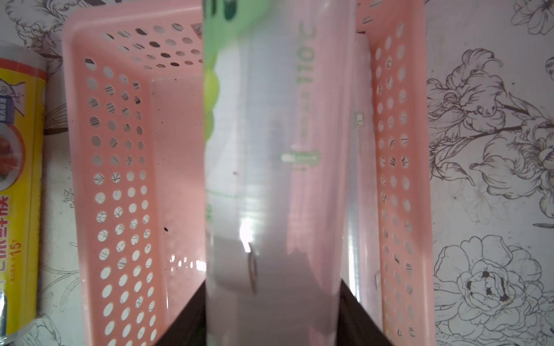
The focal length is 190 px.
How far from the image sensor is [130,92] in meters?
0.195

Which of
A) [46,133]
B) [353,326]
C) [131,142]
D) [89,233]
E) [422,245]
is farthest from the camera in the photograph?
[46,133]

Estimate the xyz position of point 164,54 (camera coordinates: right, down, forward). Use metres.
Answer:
(-0.100, -0.100, 0.181)

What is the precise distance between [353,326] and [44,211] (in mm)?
361

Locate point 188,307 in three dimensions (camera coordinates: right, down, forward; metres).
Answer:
(-0.030, 0.046, 0.070)

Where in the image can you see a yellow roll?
(18, 179)

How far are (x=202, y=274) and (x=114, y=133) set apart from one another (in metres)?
0.164

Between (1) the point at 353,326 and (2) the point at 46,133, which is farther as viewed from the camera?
(2) the point at 46,133

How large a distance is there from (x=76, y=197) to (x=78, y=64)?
96 mm

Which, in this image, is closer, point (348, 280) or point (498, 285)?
point (348, 280)

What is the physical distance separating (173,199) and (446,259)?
305 millimetres

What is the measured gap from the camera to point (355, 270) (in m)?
0.169

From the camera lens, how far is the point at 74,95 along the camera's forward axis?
14.8 centimetres

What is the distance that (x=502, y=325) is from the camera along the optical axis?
202 millimetres

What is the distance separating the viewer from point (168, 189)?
0.744 ft

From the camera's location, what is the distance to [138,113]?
0.204m

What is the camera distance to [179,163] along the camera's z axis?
22.4 cm

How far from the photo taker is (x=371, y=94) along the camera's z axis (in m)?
0.171
